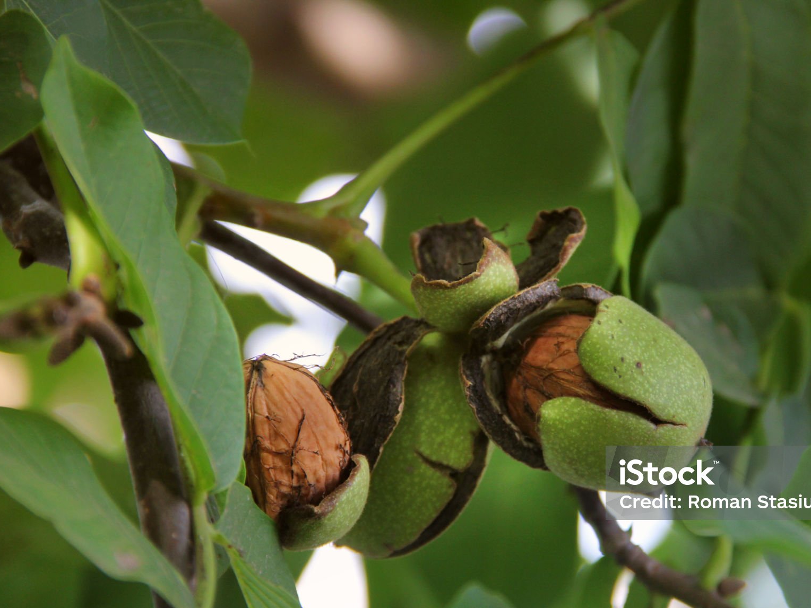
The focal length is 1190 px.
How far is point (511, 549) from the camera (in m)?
0.390
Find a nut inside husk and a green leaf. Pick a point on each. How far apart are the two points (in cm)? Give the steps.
Nut inside husk: pixel (292, 437), depth: about 27.0 cm
Green leaf: pixel (153, 262), depth: about 23.2 cm
Difference across the image: about 4.2 cm
Depth difference = 27.0 - 23.2 = 3.8 cm
Straight-line distance = sqrt(difference across the image^2 + depth difference^2) = sqrt(4.2^2 + 3.8^2) = 5.7 cm
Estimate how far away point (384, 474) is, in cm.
29.5
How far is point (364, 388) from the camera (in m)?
0.295
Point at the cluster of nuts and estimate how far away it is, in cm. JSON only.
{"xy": [467, 394], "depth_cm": 28.9}
